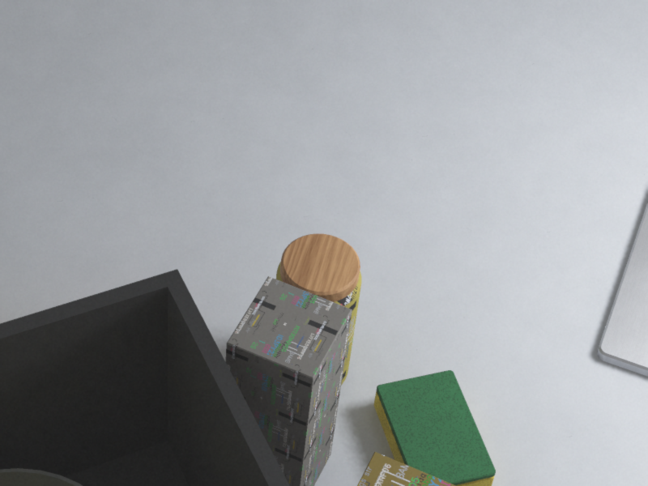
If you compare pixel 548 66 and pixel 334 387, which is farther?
pixel 548 66

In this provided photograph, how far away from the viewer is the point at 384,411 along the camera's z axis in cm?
137.9

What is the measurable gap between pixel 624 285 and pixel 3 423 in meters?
0.61

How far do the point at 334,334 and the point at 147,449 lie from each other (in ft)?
0.83

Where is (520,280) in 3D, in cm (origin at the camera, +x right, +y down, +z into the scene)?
(19.1, 3.7, 151.7)

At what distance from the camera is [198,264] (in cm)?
149.9

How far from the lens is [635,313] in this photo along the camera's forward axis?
4.875 ft

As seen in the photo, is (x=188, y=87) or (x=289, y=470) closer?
(x=289, y=470)

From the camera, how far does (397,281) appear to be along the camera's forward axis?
1.50m

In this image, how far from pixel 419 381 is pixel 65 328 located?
35.7 cm

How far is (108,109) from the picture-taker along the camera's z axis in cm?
162.3

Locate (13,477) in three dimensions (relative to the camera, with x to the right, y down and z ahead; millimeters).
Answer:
(-236, 178, 1186)

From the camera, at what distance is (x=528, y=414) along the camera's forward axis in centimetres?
141.6

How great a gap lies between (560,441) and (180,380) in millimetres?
365

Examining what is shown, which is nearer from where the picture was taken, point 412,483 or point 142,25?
point 412,483

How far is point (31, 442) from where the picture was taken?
1275 millimetres

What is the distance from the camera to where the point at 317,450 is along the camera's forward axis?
129.9 cm

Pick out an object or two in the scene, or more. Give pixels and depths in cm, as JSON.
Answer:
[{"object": "box", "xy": [292, 373], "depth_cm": 117.5}]
